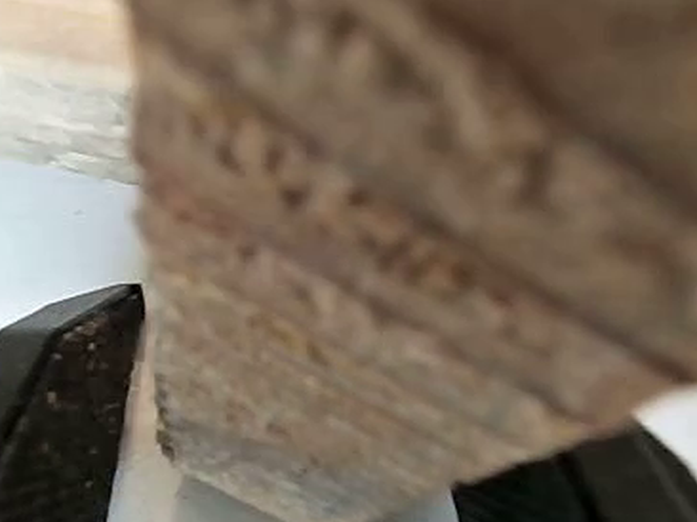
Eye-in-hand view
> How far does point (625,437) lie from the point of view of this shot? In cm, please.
About 6.6 centimetres
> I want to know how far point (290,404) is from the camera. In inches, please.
About 2.4 inches
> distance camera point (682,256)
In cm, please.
About 4.7 centimetres
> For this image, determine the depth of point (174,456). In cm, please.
About 8.2 centimetres
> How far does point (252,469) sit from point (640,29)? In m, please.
About 0.064 metres
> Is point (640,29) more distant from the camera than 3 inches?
Nope
